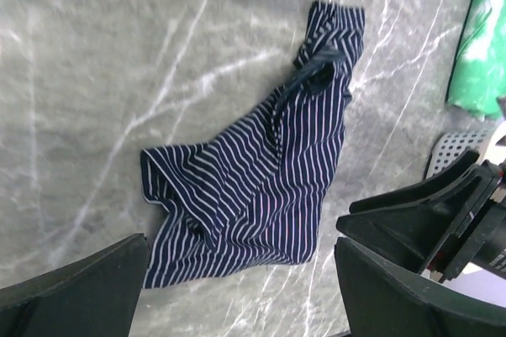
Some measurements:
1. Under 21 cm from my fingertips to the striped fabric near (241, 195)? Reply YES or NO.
YES.
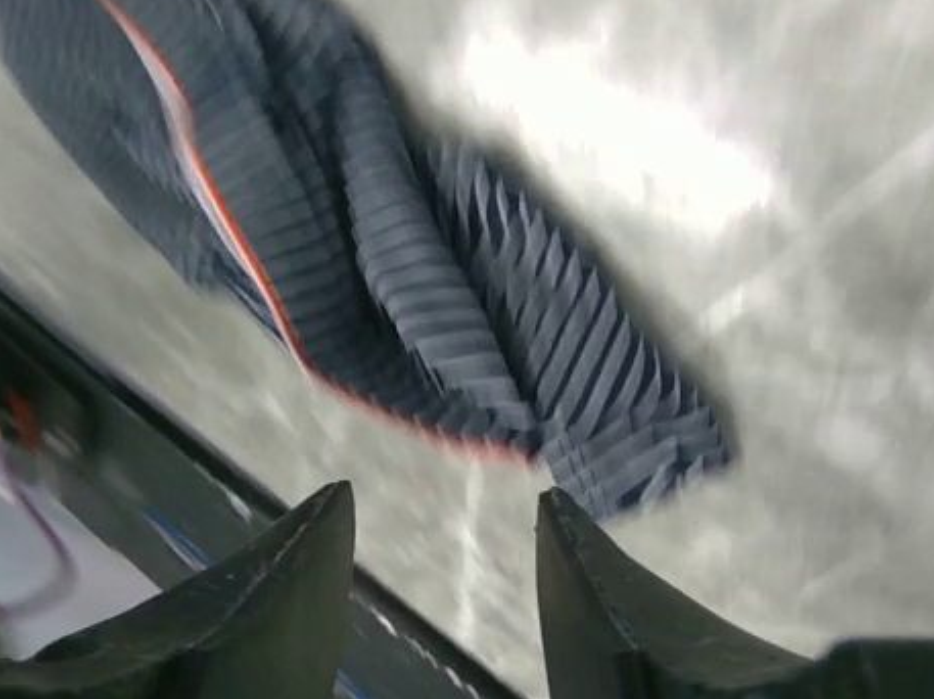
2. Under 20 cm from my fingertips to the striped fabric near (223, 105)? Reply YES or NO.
YES.
